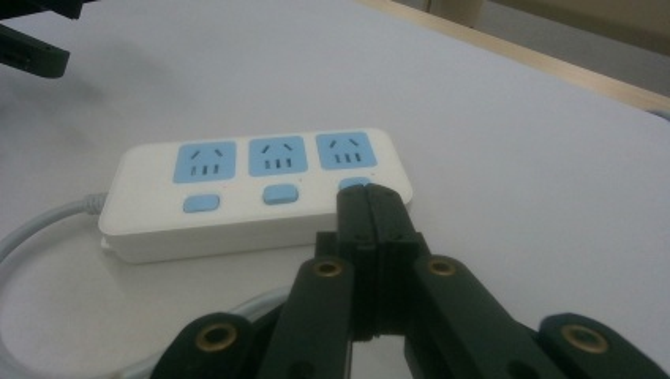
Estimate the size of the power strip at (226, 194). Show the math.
Real size ≈ 16.4 cm
Edges: (104, 208), (406, 174)
Apparent size = √((406 - 104)² + (208 - 174)²) = 304 px
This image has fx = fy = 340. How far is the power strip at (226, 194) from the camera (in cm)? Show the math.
Depth = focal length × real size / apparent size = 340 × 16.4 / 304 = 18.3 cm
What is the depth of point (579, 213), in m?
0.227
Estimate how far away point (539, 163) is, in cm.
25.9
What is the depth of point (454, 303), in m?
0.061
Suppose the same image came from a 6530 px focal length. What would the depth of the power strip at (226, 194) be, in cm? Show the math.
Depth = focal length × real size / apparent size = 6530 × 16.4 / 304 = 352.3 cm
